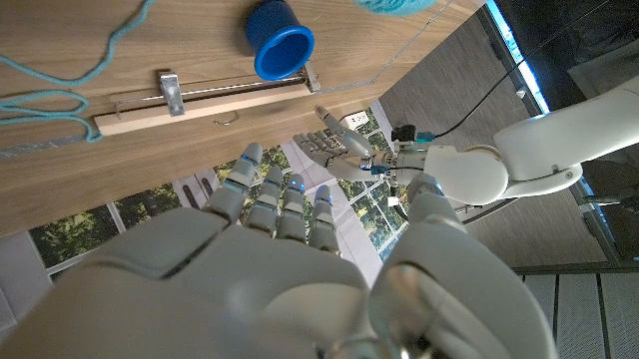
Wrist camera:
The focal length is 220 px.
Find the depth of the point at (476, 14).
152.8 cm.
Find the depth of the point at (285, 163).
74.8 cm.
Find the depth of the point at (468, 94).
167.9 cm.
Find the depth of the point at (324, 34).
36.1 cm.
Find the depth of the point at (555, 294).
150.4 cm.
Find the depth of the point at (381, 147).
105.3 cm.
